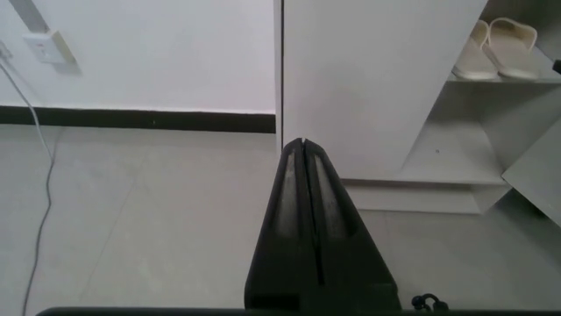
does pixel (181, 197) sit closer to the lens than pixel (420, 122) does
Return a boolean.
false
I want the one farther from the camera, pixel (380, 70) or pixel (236, 303). Tell me briefly.
Pixel (236, 303) lies farther out.
Estimate the real-world distance between pixel (236, 303) and pixel (30, 220). Tell me briefly.
0.470 m or so.
Find the distance between pixel (420, 122) and pixel (181, 197). Tell me briefly.
Estimated: 0.482 m.
